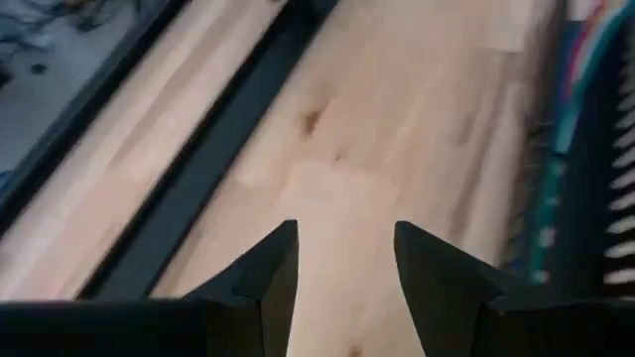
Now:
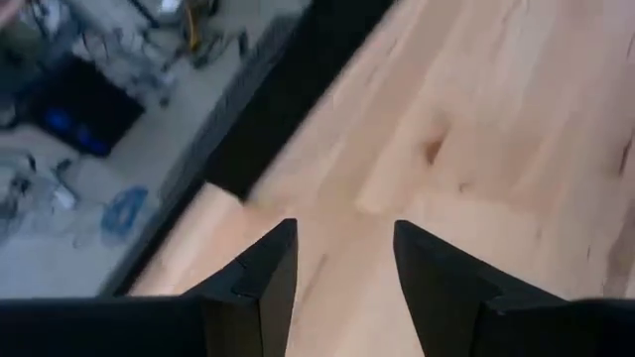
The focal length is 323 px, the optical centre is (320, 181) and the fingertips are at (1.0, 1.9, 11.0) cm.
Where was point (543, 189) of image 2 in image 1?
[405, 159]
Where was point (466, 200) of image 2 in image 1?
[341, 171]
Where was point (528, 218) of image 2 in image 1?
[391, 185]
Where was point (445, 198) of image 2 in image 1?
[322, 169]
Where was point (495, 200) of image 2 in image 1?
[365, 171]
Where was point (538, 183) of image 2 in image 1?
[402, 154]
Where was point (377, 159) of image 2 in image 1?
[258, 131]
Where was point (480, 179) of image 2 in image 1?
[354, 152]
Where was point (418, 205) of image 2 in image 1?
[296, 176]
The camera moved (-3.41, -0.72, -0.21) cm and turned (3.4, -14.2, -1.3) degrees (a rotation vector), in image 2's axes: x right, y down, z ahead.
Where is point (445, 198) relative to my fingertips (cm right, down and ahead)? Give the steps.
In image 1: (322, 169)
Lens distortion: small
With the camera's turn undone = (322, 169) rotated by (-3.4, 14.2, 1.3) degrees = (404, 189)
Shift in x = 404 - 445 = -41 px
Pixels from centre = 404 - 320 = 84 px
Depth = (focal length * move right - pixels from centre * move ahead) / shift = (323 * (-3.41) - 84 * (-0.21)) / (-41) = (-1101.43 - (-17.64)) / (-41) = -1083.79 / (-41) = 26.4 cm
Right of the camera = (x - centre x) * depth / focal length = (445 - 320) * 26.4 / 323 = 10.2 cm
Down from the camera = (y - centre y) * depth / focal length = (198 - 181) * 26.4 / 323 = 1.4 cm
From the fingertips = (right, down, depth) - fingertips = (10.2, 1.4, 26.4) - (1.0, 1.9, 11.0) = (9.2, -0.5, 15.4) cm
Would the fingertips close on that exact spot? no
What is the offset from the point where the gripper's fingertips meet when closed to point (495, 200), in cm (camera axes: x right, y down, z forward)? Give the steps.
In image 1: (365, 171)
Lens distortion: small
With the camera's turn undone = (365, 171) rotated by (-3.4, 14.2, 1.3) degrees = (451, 192)
Shift in x = 451 - 495 = -44 px
Pixels from centre = 451 - 320 = 131 px
Depth = (focal length * move right - pixels from centre * move ahead) / shift = (323 * (-3.41) - 131 * (-0.21)) / (-44) = (-1101.43 - (-27.51)) / (-44) = -1073.92 / (-44) = 24.4 cm
Right of the camera ~ 13.5 cm
Down from the camera ~ 1.4 cm
From the fingertips = (right, down, depth) - fingertips = (13.5, 1.4, 24.4) - (1.0, 1.9, 11.0) = (12.5, -0.5, 13.4) cm
Would the fingertips close on that exact spot? no
